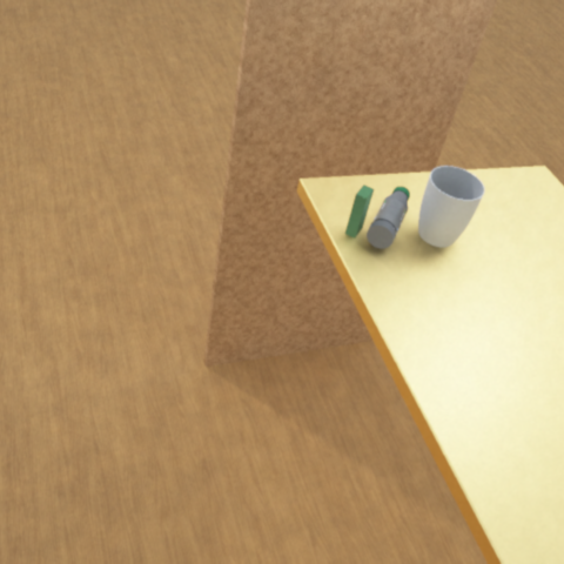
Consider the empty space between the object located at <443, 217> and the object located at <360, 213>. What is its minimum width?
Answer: About 8.3 centimetres
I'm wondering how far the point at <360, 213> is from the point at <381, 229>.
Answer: About 4.1 centimetres
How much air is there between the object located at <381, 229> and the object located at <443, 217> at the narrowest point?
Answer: About 2.0 centimetres
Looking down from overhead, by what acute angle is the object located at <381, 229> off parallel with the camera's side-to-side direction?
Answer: About 67°
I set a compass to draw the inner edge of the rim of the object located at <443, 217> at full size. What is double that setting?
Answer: About 8.4 centimetres
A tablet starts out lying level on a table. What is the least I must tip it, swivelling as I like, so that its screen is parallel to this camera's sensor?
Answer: About 47°
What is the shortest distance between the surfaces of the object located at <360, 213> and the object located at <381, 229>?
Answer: About 1.2 centimetres
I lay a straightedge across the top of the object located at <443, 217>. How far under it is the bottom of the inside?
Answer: About 9.7 centimetres
